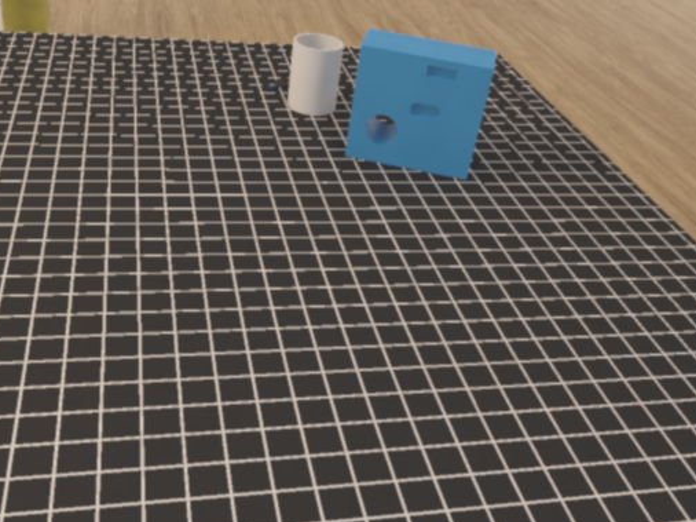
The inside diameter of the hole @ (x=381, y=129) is 4 cm.
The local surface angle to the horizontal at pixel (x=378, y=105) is 90 deg.
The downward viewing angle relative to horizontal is 33 deg.
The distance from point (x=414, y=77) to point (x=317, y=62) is 18 cm.
